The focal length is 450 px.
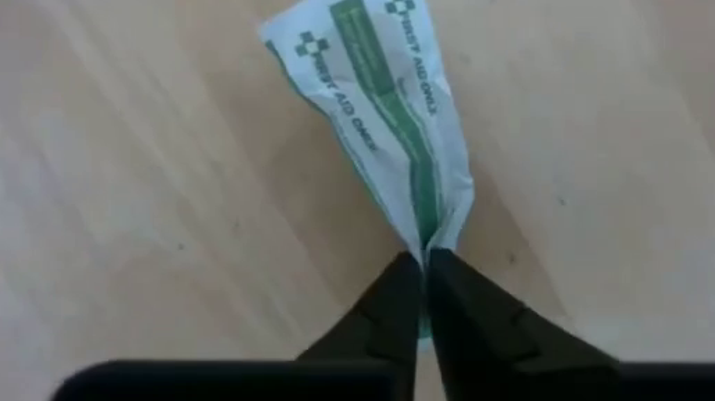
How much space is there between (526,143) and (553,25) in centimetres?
2.5

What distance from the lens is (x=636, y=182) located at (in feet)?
0.312

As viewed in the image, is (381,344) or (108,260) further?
(108,260)

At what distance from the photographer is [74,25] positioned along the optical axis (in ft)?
0.334

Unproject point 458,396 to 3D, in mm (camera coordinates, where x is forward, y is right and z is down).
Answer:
(80, 18, 35)

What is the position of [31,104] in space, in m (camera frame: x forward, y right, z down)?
(0.106, -0.075, -0.022)

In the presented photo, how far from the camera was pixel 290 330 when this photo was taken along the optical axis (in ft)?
0.358

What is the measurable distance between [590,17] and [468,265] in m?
0.058

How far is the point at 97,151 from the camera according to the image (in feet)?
0.349

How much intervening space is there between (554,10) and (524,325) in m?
0.065

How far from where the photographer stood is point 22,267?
11.3 centimetres

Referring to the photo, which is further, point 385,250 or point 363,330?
point 385,250

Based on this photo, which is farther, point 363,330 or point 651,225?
point 651,225

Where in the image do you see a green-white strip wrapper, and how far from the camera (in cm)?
[378, 92], 9.5 cm

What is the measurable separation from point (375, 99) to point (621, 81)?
2.06 inches

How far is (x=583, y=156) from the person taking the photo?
0.313 feet

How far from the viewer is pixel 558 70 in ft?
0.304

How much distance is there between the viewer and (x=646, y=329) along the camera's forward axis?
0.329ft
